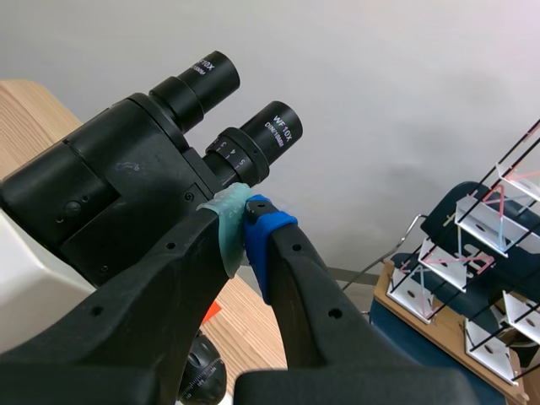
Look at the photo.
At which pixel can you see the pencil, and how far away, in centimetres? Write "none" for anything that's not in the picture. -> none
Which sits in front relative to the camera, pixel (292, 223) or the microscope @ (102, 194)? Write "none" for anything that's not in the picture. -> Pixel (292, 223).
How far is pixel (362, 148) from where the picture was taken (centimetres)? -> 116.1 cm.
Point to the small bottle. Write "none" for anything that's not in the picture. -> none
